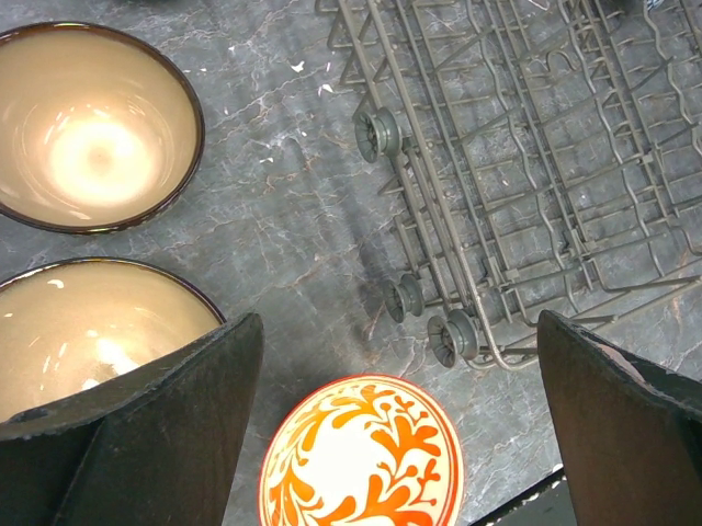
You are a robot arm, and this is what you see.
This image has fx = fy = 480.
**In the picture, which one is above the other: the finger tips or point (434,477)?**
The finger tips.

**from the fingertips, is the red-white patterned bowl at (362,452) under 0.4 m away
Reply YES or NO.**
YES

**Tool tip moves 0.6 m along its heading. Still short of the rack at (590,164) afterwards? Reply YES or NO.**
NO

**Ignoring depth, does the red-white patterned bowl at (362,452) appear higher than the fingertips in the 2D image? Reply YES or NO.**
NO.

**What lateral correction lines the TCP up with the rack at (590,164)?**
0.171 m to the right.

